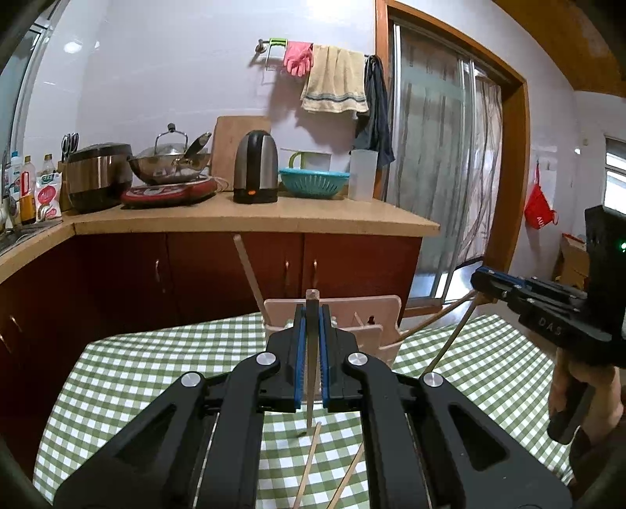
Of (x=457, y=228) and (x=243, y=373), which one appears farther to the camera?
(x=457, y=228)

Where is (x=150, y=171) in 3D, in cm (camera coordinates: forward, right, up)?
(62.7, -53.1, 26.7)

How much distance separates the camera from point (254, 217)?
558 mm

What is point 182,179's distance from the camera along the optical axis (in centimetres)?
69.6

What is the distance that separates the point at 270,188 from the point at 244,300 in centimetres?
34.7

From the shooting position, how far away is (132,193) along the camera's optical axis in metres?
0.593

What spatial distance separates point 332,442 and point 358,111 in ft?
3.680

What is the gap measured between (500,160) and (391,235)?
188.2 centimetres

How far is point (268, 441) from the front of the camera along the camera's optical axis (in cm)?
23.6

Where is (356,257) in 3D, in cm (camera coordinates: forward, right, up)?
(66.2, 12.1, -1.3)

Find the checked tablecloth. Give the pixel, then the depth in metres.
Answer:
[137, 376], 0.281 metres

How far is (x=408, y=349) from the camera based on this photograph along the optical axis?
422mm

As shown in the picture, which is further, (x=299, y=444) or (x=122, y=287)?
(x=122, y=287)

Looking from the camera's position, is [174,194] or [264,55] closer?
[174,194]

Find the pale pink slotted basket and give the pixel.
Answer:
(371, 309)

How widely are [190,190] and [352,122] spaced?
82.8 cm

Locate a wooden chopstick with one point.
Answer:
(310, 391)

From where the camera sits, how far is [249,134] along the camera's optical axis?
62.3 cm

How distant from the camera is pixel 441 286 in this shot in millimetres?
1702

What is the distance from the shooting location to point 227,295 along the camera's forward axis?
0.631m
